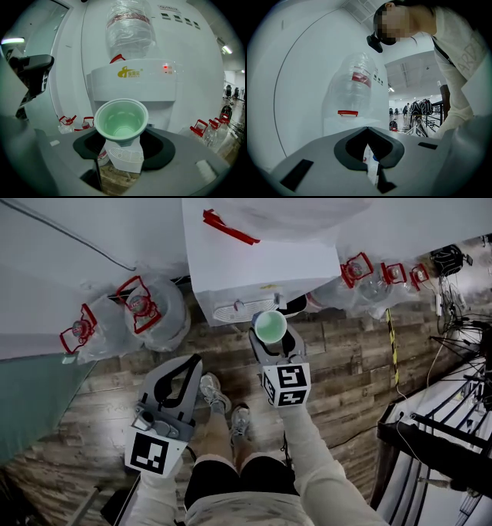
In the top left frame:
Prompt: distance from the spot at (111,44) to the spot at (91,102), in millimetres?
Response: 241

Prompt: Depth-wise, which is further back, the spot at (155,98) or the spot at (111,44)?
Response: spot at (111,44)

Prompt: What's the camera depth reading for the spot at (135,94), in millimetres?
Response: 141

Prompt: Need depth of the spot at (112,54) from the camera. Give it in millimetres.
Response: 212

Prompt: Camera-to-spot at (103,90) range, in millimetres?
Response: 164

